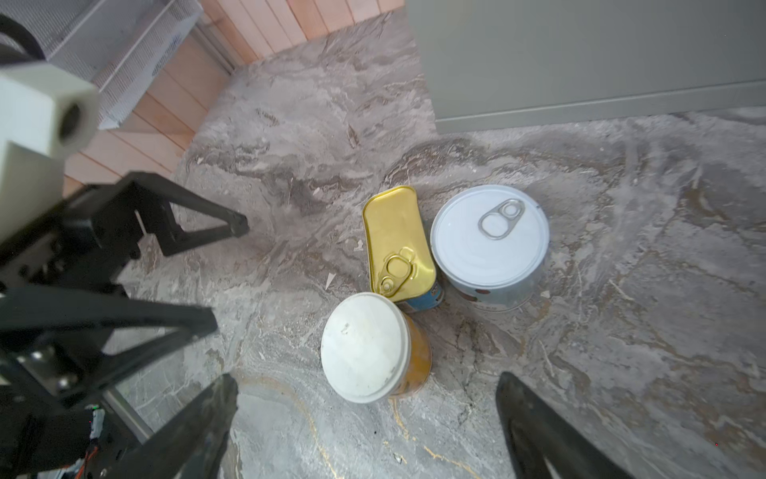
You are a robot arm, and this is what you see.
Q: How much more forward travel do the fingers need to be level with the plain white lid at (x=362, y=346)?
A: It's 6.6 centimetres.
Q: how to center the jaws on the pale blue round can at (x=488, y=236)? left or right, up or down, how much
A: Move 8.8 centimetres right and 0.3 centimetres up to align with the pale blue round can at (x=488, y=236).
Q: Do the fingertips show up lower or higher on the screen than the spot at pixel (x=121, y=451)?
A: In the picture, the fingertips appear higher than the spot at pixel (x=121, y=451).
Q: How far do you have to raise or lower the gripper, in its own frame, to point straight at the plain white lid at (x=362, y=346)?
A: The up/down move of the end effector in its own frame that lines it up with the plain white lid at (x=362, y=346) is 5.5 centimetres down.
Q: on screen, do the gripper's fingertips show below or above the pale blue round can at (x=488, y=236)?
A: The gripper's fingertips appear below the pale blue round can at (x=488, y=236) in the frame.
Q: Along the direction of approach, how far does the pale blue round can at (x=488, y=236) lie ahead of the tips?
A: 10.3 centimetres in the pointing direction.
